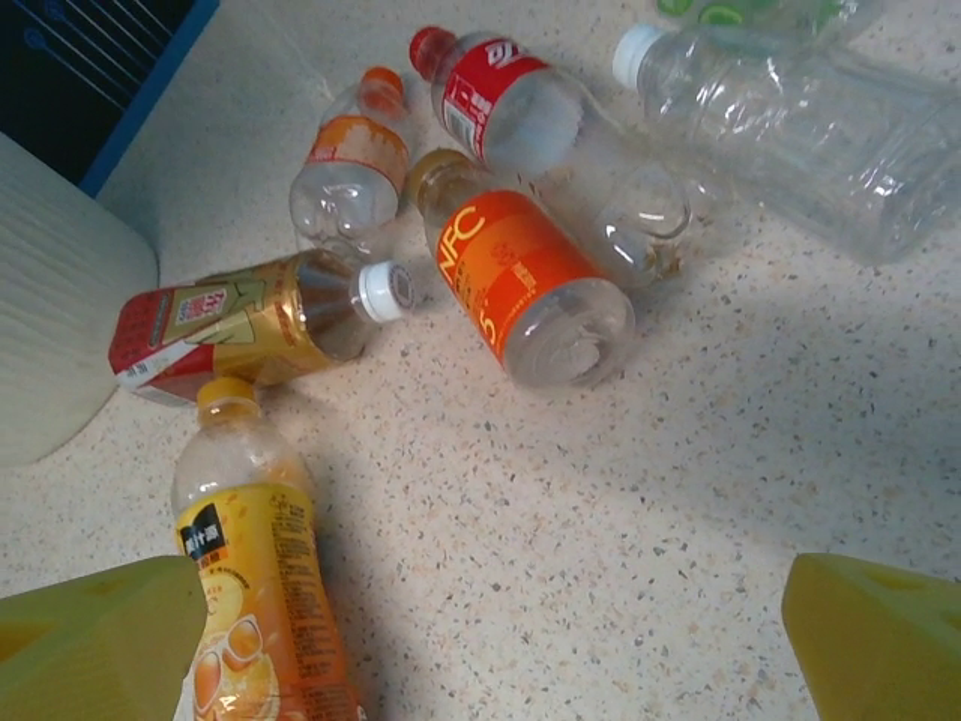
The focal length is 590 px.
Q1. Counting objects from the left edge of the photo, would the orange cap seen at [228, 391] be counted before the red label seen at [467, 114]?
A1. yes

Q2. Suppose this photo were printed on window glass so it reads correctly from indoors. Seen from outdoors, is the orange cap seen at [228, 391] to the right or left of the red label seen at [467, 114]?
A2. right

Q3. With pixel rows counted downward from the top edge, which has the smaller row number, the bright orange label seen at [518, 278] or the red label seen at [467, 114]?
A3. the red label

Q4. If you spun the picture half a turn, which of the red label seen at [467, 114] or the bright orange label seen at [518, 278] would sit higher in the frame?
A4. the bright orange label

